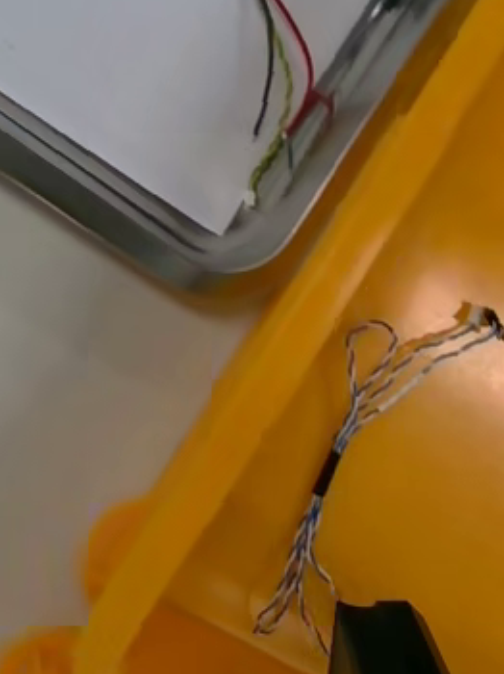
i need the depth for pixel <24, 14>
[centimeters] Maybe 25.7 cm.
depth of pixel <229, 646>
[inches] Close to 12.5 in.
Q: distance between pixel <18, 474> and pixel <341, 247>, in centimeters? 15.0 cm or so.
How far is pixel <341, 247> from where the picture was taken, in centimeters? It's roughly 23.9 cm from the lens.
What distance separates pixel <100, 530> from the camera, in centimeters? Its depth is about 30.2 cm.
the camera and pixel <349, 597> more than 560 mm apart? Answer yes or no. No
